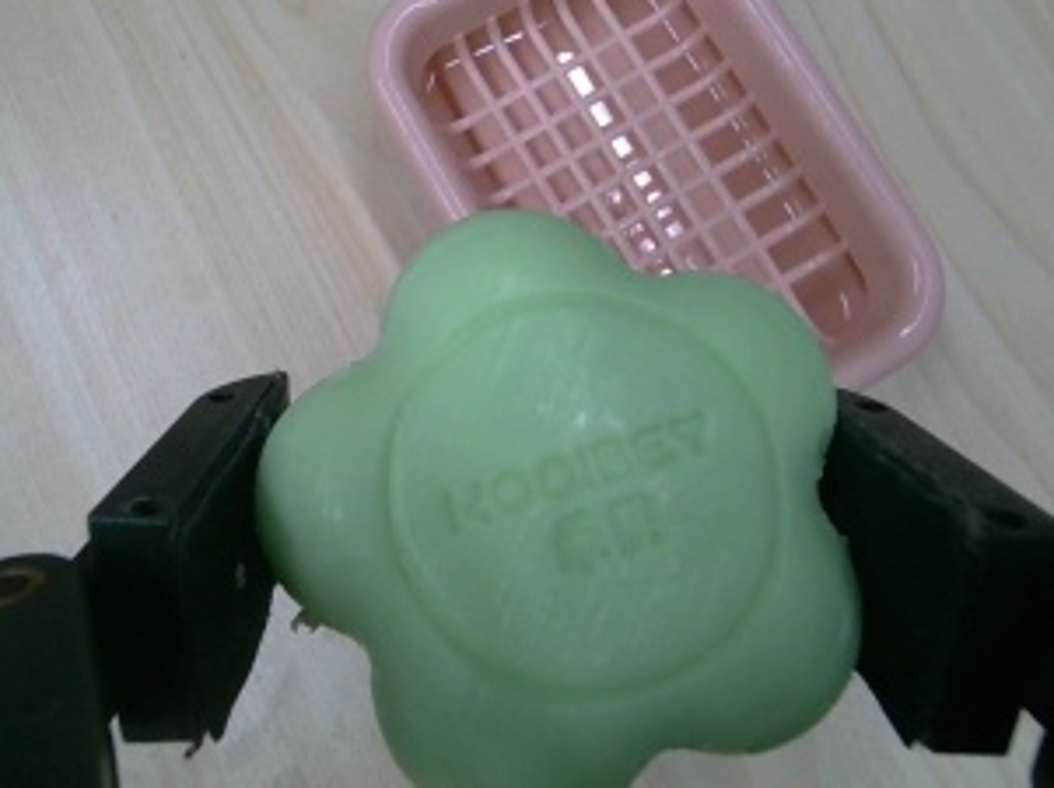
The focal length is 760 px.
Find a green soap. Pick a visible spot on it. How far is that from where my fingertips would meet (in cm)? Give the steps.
Where the fingertips would meet: pixel (517, 411), depth ≈ 11.2 cm
Green soap: pixel (544, 516), depth ≈ 6.7 cm
Forward = object depth - fingertip depth = 6.7 - 11.2 = -4.5 cm
Right of the fingertips ≈ -0.1 cm
Down from the fingertips ≈ 0.7 cm
Straight-line distance = √(forward² + right² + down²) = √((-4.5)² + (-0.1)² + 0.7²) = 4.6 cm
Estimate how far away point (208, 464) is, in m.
0.07
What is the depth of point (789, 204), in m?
0.17
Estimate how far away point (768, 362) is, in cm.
7.5
